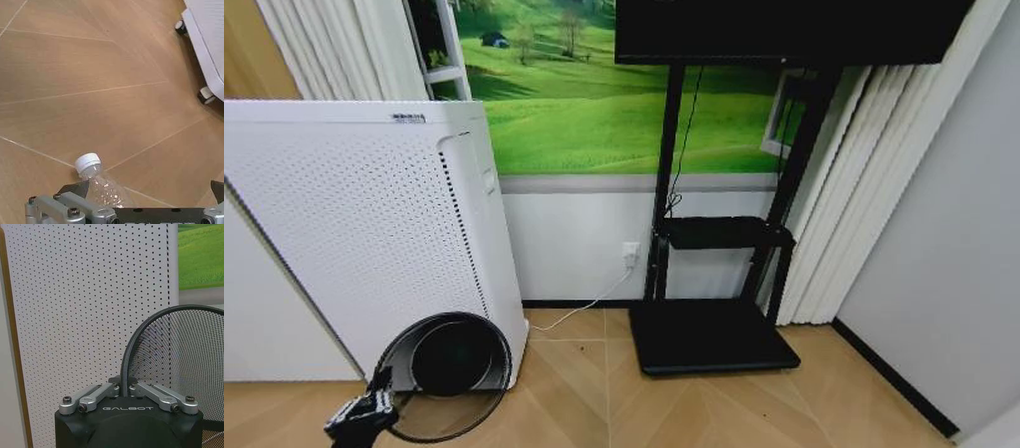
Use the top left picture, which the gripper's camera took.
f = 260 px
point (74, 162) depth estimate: 0.363 meters
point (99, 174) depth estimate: 0.375 meters
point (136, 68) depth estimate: 0.660 meters
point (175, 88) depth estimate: 0.739 meters
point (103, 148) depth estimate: 0.414 meters
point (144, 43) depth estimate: 0.805 meters
